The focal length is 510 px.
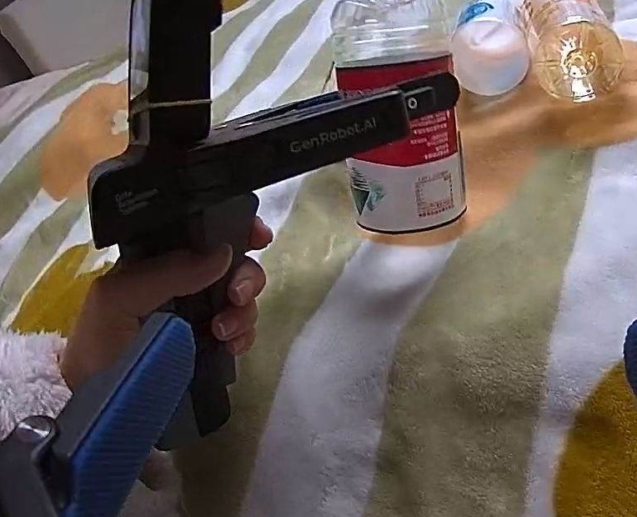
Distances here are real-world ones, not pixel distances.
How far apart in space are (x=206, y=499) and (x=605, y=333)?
21.7 cm

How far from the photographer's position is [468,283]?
0.24 meters

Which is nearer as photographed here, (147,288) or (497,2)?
(147,288)

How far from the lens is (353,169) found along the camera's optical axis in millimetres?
266

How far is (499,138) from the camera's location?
309 mm

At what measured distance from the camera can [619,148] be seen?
24.3 centimetres

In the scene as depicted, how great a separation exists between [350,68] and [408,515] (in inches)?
8.08

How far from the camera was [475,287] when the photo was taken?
0.24 metres

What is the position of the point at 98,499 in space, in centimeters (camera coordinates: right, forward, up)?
(-4.0, 7.9, -4.4)

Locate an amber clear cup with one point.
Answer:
(573, 51)

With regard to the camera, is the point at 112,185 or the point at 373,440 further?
the point at 373,440

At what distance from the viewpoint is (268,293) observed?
318 millimetres

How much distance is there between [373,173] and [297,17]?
528mm

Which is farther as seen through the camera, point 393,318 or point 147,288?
point 393,318

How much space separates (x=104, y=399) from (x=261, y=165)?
0.11 m

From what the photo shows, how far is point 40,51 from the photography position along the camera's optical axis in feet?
3.06

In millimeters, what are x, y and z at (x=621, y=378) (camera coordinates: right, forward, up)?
(111, 167, -50)

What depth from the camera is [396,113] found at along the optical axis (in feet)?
0.62
